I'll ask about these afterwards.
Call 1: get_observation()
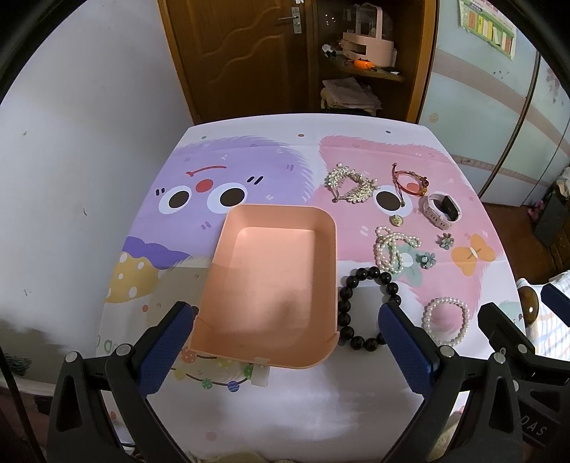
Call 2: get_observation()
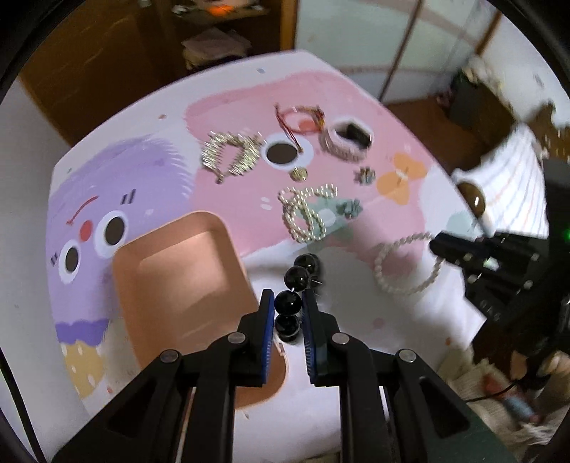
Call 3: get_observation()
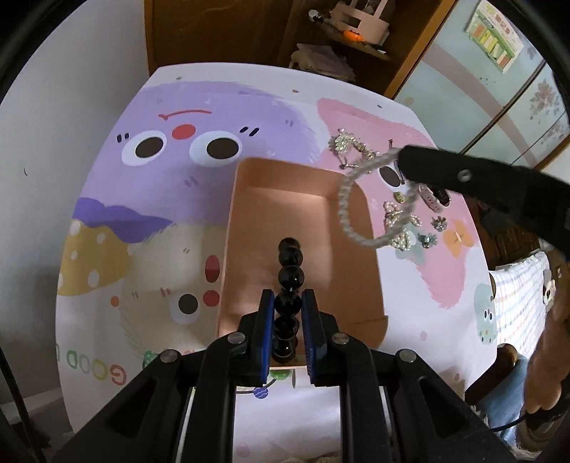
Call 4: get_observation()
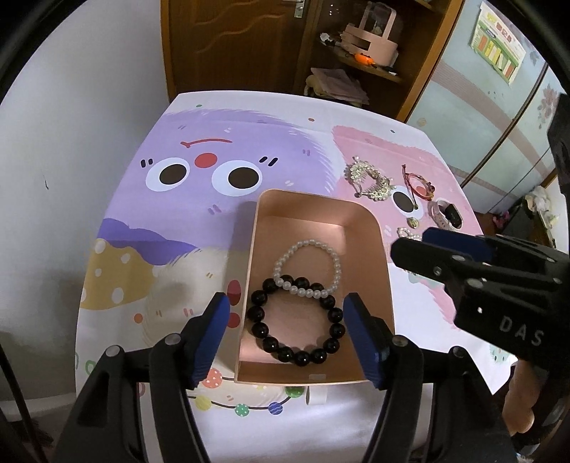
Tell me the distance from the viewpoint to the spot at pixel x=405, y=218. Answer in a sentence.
The depth of the spot at pixel x=405, y=218 is 0.295 metres.
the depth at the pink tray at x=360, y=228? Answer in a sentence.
From where the picture was taken, the pink tray at x=360, y=228 is about 0.243 metres away.
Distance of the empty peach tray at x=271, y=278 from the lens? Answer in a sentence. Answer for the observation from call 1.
The camera is separated from the empty peach tray at x=271, y=278 by 0.256 metres.
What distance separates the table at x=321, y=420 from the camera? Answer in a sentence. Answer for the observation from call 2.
The depth at the table at x=321, y=420 is 0.172 metres.
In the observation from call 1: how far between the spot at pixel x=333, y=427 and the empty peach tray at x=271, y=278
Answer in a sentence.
In the real scene, the spot at pixel x=333, y=427 and the empty peach tray at x=271, y=278 are separated by 0.187 metres, point to point.
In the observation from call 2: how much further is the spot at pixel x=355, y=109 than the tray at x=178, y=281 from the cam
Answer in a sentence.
The front-to-back separation from the tray at x=178, y=281 back to the spot at pixel x=355, y=109 is 0.100 metres.
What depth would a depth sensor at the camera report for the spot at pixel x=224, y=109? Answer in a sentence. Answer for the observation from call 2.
The distance between the lens and the spot at pixel x=224, y=109 is 0.294 metres.
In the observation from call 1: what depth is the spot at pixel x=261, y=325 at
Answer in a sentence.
The distance between the lens and the spot at pixel x=261, y=325 is 0.226 metres.
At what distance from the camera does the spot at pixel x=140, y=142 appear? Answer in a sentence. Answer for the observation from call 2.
The spot at pixel x=140, y=142 has a depth from the camera of 0.272 metres.
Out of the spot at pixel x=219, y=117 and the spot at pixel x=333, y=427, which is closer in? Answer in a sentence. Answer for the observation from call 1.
Of the spot at pixel x=219, y=117 and the spot at pixel x=333, y=427, the lower depth value goes to the spot at pixel x=333, y=427.
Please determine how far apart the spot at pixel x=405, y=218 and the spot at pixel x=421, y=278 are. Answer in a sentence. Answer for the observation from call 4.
The spot at pixel x=405, y=218 and the spot at pixel x=421, y=278 sit about 0.096 metres from each other.
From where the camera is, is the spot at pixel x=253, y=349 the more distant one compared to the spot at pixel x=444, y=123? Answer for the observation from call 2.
No.
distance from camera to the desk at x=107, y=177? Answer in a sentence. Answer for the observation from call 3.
The image puts the desk at x=107, y=177 at a depth of 0.199 metres.
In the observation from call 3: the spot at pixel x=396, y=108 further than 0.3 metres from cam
Yes.
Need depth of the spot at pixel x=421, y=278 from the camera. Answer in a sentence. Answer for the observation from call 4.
The estimated depth of the spot at pixel x=421, y=278 from the camera is 0.248 metres.
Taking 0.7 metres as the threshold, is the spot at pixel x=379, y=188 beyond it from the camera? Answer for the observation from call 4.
No.
